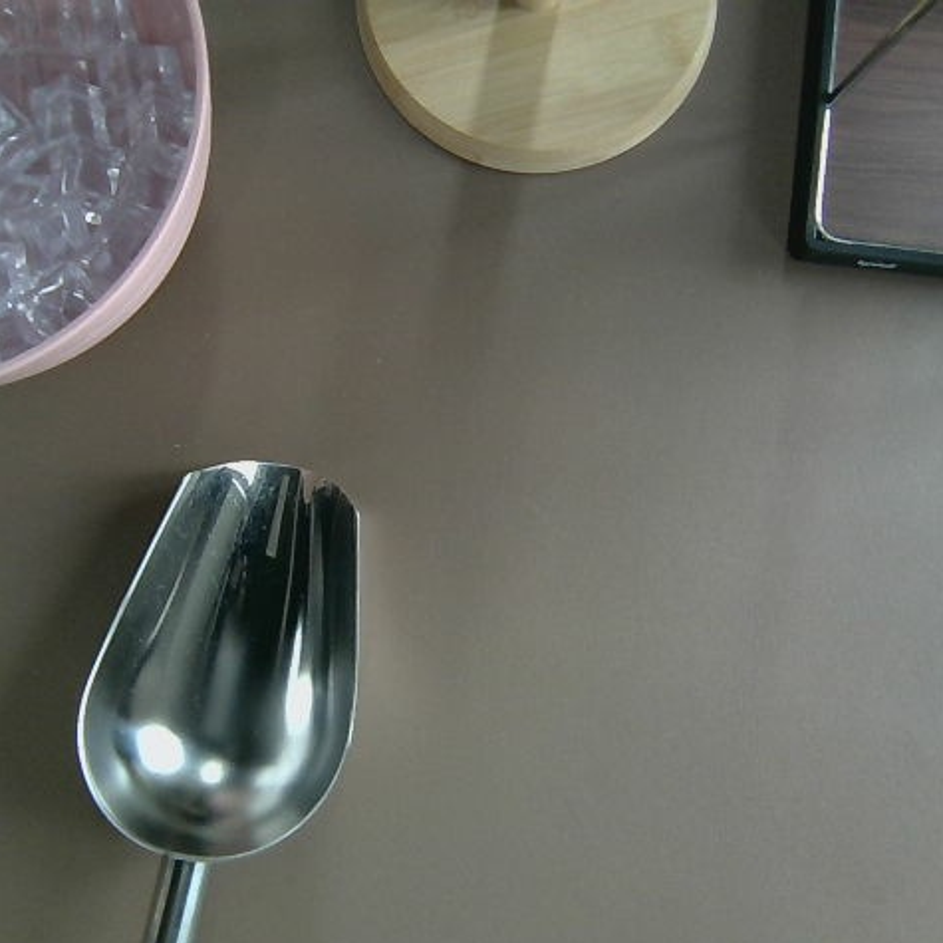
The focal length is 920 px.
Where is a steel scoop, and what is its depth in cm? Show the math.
Position in the image: (223, 666)
Opposite edges: (157, 851), (322, 483)
Size in the image = sqrt((322 - 157)**2 + (851 - 483)**2) = 403 px
Actual size ~ 14.6 cm
Distance from the camera = focal length * actual size / size in the image = 920 * 14.6 / 403 = 33.3 cm
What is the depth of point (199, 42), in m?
0.292
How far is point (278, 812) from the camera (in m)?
0.334
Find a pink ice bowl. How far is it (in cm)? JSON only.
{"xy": [4, 179], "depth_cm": 33.0}
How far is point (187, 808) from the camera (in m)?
0.338
